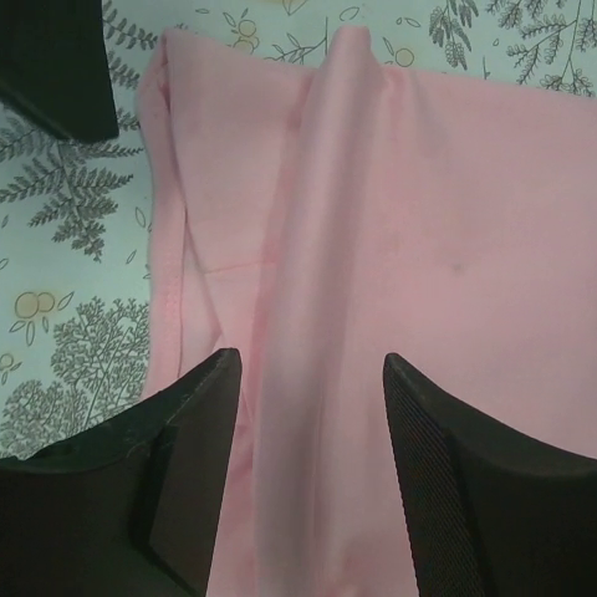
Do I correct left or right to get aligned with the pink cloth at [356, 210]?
Right.
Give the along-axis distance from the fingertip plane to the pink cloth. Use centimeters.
7.4 centimeters.
